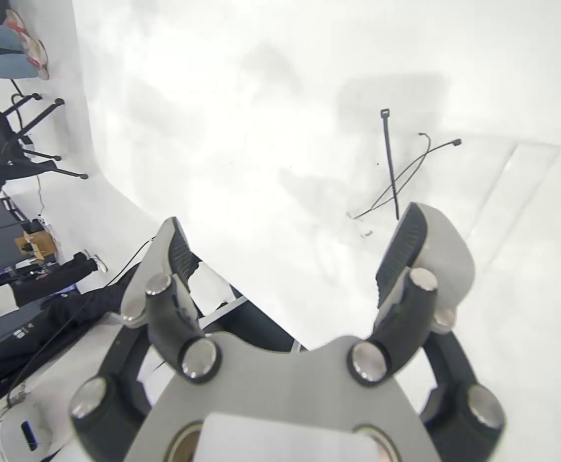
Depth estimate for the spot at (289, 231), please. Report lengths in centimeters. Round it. Around 25 cm.
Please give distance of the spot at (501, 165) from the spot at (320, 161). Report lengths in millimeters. It's about 124 mm.
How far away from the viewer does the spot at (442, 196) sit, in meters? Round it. I'd say 0.16 m.
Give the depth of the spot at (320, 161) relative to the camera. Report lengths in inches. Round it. Close to 8 in.
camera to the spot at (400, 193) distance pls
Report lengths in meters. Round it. Around 0.17 m.
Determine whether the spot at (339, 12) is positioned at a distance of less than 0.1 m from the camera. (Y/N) N.
